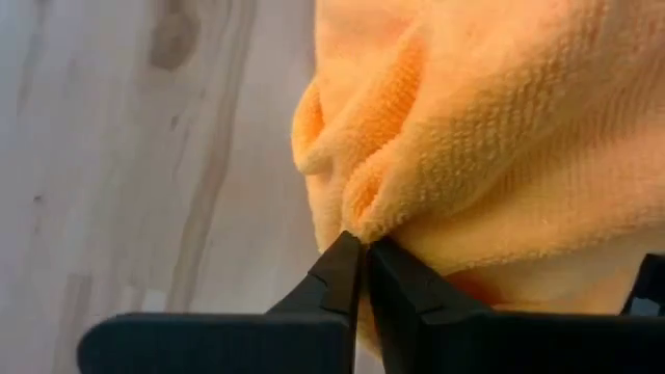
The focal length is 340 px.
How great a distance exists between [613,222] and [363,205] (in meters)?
0.063

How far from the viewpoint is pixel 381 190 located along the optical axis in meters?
0.091

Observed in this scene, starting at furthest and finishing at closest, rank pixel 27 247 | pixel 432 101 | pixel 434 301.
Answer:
pixel 27 247 > pixel 432 101 > pixel 434 301

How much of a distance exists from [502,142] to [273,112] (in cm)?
10.1

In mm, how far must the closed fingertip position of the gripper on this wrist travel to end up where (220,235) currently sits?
74

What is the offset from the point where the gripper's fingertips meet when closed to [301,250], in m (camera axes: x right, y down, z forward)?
(-0.026, 0.010, 0.049)

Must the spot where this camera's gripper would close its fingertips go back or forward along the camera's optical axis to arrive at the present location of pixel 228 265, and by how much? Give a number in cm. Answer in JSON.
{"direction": "forward", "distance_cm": 4.4}

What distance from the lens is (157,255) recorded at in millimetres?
147

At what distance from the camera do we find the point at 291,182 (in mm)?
155

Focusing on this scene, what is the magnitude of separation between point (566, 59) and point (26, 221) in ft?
0.630

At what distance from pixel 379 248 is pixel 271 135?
85mm

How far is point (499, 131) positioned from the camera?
79mm

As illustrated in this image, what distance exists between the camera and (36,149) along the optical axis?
13.5cm

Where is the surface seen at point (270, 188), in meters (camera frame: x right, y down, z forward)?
(-0.029, -0.001, 0.154)

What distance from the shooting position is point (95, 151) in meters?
0.139

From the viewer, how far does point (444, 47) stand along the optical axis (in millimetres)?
87

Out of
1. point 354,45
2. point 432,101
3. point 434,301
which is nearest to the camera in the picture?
point 434,301

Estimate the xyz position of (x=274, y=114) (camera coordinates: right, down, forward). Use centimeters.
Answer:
(-2.7, -3.4, 15.2)

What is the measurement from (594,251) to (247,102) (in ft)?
0.445

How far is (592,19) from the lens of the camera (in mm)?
68

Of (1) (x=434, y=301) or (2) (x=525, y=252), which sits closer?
(1) (x=434, y=301)

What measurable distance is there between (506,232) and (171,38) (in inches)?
5.77

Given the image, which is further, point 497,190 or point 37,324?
point 37,324

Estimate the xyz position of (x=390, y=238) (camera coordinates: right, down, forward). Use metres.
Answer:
(0.016, 0.014, 0.096)

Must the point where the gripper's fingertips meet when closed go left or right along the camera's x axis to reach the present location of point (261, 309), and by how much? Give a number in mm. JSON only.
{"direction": "left", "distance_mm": 45}

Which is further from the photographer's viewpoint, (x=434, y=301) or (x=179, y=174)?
(x=179, y=174)

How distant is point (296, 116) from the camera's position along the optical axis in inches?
5.40
